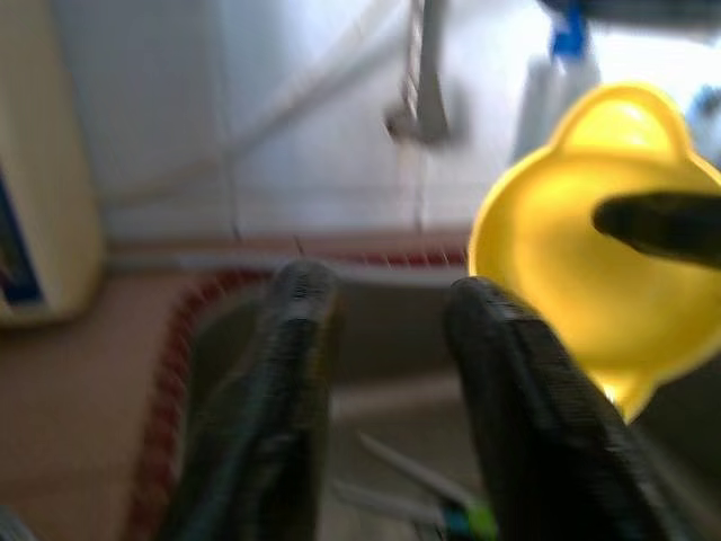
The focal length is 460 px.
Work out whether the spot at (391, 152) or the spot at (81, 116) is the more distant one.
the spot at (391, 152)

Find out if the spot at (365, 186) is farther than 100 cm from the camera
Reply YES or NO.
NO

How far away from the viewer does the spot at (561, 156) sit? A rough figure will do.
roughly 18 cm

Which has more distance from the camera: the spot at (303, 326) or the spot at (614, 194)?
the spot at (614, 194)

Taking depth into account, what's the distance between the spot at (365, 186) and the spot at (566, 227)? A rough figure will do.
roughly 29 cm

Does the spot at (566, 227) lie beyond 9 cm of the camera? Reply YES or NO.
YES

